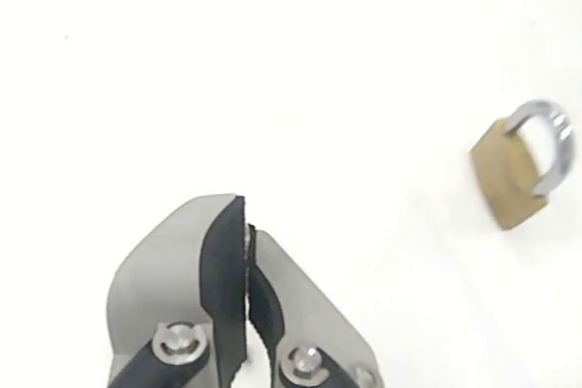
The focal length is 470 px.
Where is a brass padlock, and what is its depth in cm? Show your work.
Location: (515, 190)
Edges: (501, 119), (548, 194)
Size in the image = √((548 − 501)² + (194 − 119)²) = 89 px
Physical size ≈ 4.0 cm
Distance from the camera = focal length × physical size ÷ size in the image = 470 × 4.0 ÷ 89 = 21.1 cm
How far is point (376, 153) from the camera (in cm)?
24.4
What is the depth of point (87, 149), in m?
0.250
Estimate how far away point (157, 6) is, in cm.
27.6
